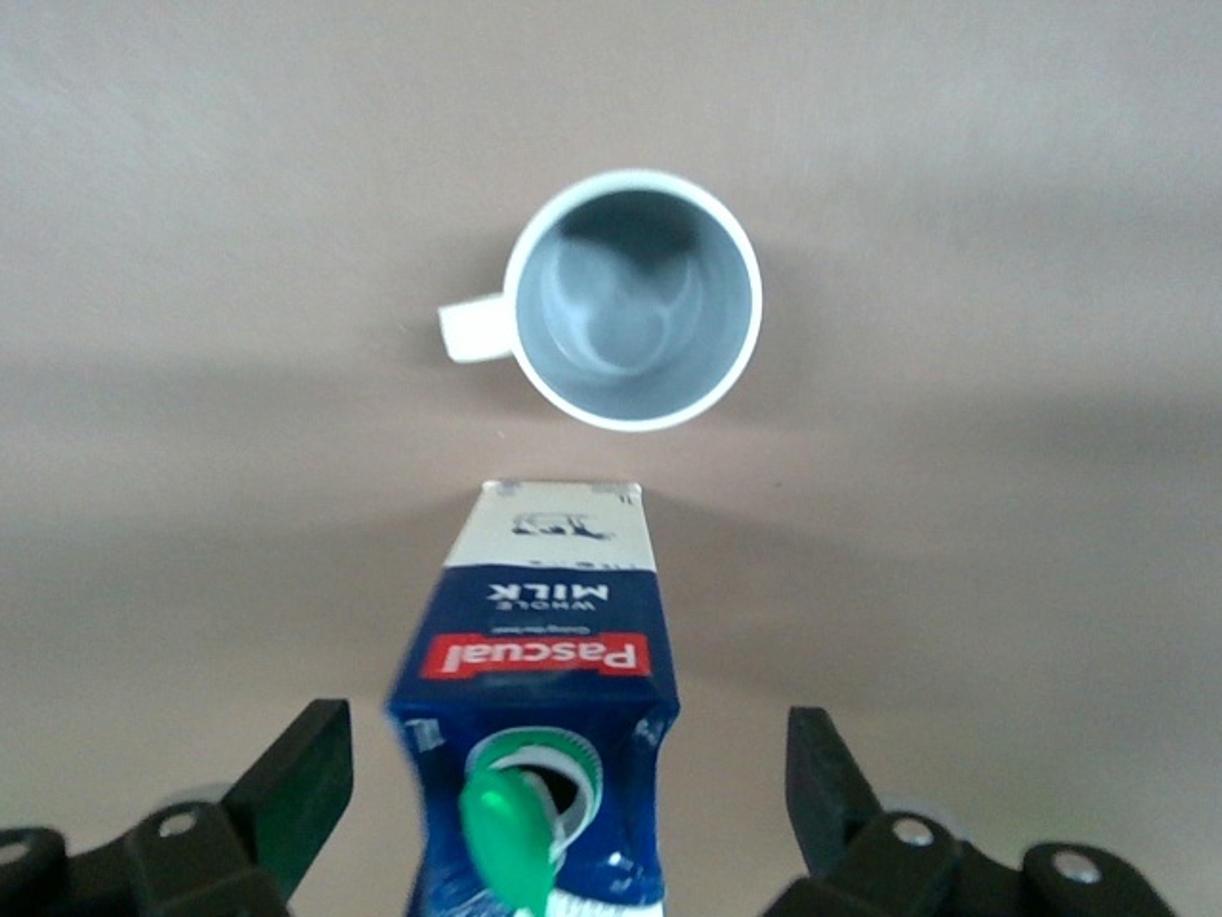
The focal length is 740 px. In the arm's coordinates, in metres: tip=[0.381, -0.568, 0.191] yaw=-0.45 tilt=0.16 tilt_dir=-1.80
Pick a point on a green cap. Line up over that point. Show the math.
Green cap: at (516, 831)
Where the gripper would land: (570, 746)
Gap right in the picture ≈ -0.012 m
Gap up in the picture ≈ -0.011 m
Picture right, in the arm's axes = (cos(yaw), sin(yaw)) = (cos(-0.45), sin(-0.45)) = (0.900, -0.435)
Picture up, in the arm's axes = (-sin(yaw), cos(yaw)) = (0.435, 0.900)
Move = gap right × picture right + gap up × picture up = -0.012 × (0.900, -0.435) + (-0.011) × (0.435, 0.900) = (-0.016, -0.005) m
Goal = tip + move = (0.381, -0.568) + (-0.016, -0.005) = (0.365, -0.573) m
Length of the move = √((-0.016)² + (-0.005)²) = 0.017 m
Lined up before moving (within 0.02 m)? 0.017 < 0.02, so yes
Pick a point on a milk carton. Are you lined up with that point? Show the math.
Milk carton: at (531, 705)
Where the gripper would land: (570, 746)
Gap right in the picture ≈ -0.009 m
Gap up in the picture ≈ 0.009 m
Picture right, in the arm's axes = (cos(yaw), sin(yaw)) = (cos(-0.45), sin(-0.45)) = (0.900, -0.435)
Picture up, in the arm's axes = (-sin(yaw), cos(yaw)) = (0.435, 0.900)
Move = gap right × picture right + gap up × picture up = -0.009 × (0.900, -0.435) + 0.009 × (0.435, 0.900) = (-0.004, 0.012) m
Goal = tip + move = (0.381, -0.568) + (-0.004, 0.012) = (0.377, -0.556) m
Length of the move = √((-0.004)² + 0.012²) = 0.013 m
Lined up (within 0.02 m)? 0.013 < 0.02, so yes
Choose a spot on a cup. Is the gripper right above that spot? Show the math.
Cup: at (625, 310)
Where the gripper would land: (570, 746)
Gap right in the picture ≈ 0.023 m
Gap up in the picture ≈ 0.088 m
Picture right, in the arm's axes = (cos(yaw), sin(yaw)) = (cos(-0.45), sin(-0.45)) = (0.900, -0.435)
Picture up, in the arm's axes = (-sin(yaw), cos(yaw)) = (0.435, 0.900)
Move = gap right × picture right + gap up × picture up = 0.023 × (0.900, -0.435) + 0.088 × (0.435, 0.900) = (0.059, 0.069) m
Goal = tip + move = (0.381, -0.568) + (0.059, 0.069) = (0.440, -0.499) m
Length of the move = √(0.059² + 0.069²) = 0.091 m
Lined up (within 0.02 m)? 0.091 ≥ 0.02, so no
